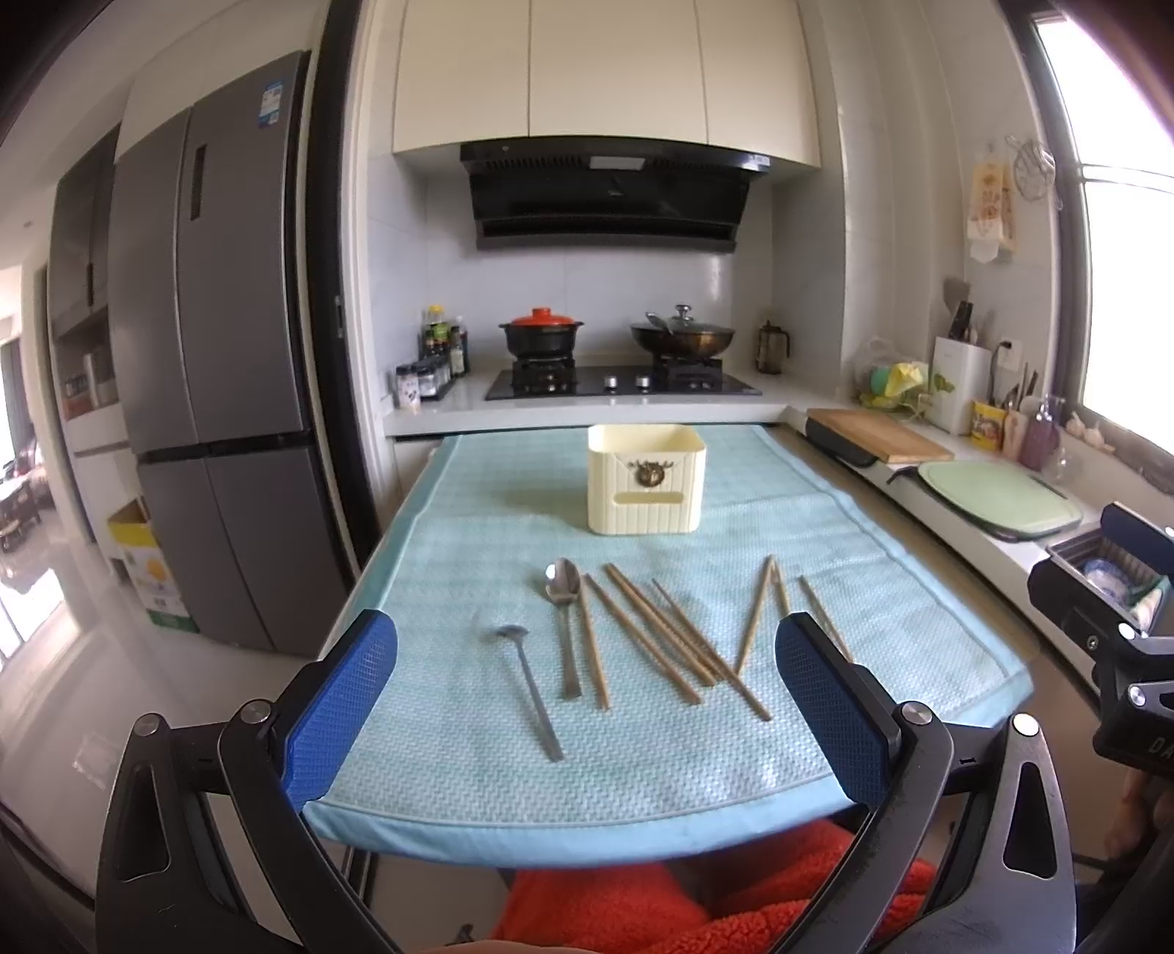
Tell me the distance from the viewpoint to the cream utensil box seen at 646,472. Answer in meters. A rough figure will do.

0.59 meters

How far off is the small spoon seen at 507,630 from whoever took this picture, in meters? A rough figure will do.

0.46 meters

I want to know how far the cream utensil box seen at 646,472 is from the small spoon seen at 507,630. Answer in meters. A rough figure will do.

0.27 meters

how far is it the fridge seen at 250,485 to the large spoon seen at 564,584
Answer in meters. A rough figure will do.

1.03 meters

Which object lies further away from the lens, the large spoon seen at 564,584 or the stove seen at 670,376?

the stove

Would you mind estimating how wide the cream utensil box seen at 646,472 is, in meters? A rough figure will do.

0.16 meters

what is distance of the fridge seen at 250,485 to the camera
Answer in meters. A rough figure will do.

1.00 meters

